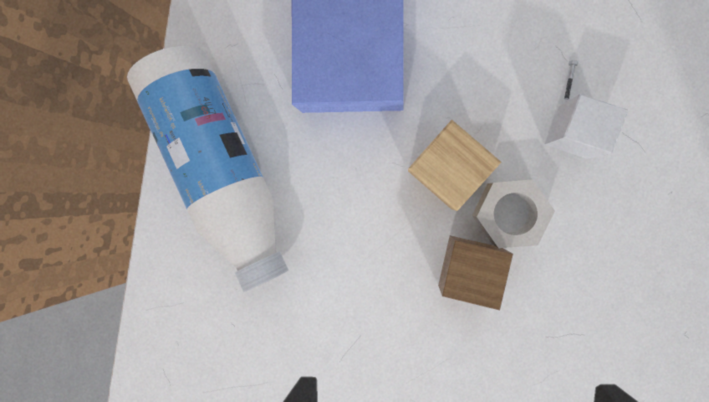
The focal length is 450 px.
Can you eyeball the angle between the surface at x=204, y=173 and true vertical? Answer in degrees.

84

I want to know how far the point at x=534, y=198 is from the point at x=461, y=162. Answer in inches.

2.0

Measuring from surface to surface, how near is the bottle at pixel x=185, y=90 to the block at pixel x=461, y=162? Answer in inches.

3.3

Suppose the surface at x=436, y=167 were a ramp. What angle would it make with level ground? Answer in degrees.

0

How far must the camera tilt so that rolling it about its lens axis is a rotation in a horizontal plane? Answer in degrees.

7

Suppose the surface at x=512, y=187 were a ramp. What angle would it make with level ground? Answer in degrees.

0

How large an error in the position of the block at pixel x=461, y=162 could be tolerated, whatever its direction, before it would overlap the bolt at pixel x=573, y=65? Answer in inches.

2.4

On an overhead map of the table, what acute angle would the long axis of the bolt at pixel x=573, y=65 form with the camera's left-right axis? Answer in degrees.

80

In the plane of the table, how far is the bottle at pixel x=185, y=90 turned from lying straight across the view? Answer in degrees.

65

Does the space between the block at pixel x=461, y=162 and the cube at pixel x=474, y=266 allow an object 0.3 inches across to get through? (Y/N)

Y

